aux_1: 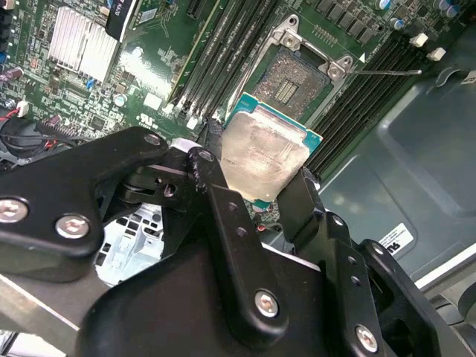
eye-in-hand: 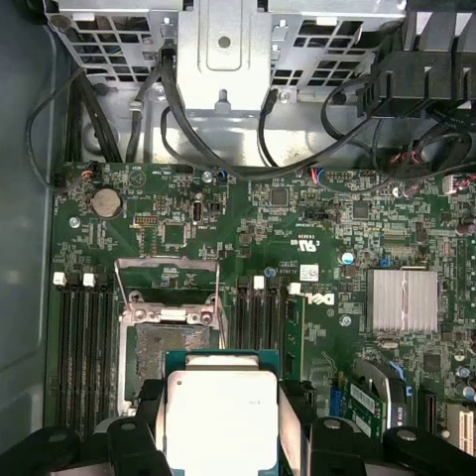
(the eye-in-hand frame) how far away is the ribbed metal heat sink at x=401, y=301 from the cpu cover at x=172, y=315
0.156 metres
